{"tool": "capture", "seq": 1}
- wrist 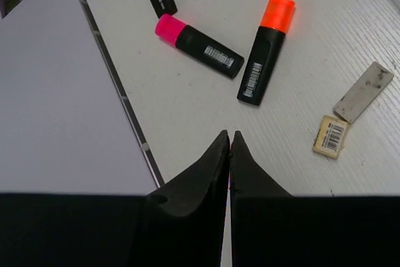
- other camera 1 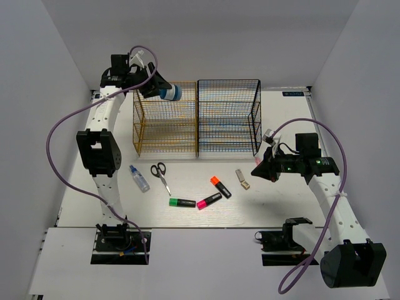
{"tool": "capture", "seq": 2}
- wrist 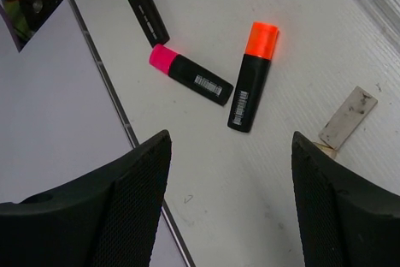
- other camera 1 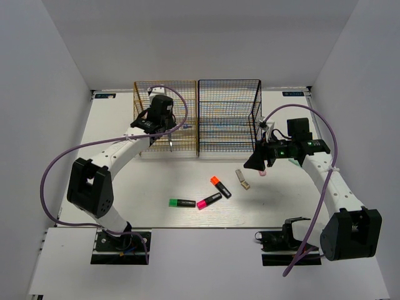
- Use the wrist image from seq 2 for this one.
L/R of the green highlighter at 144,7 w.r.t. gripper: left
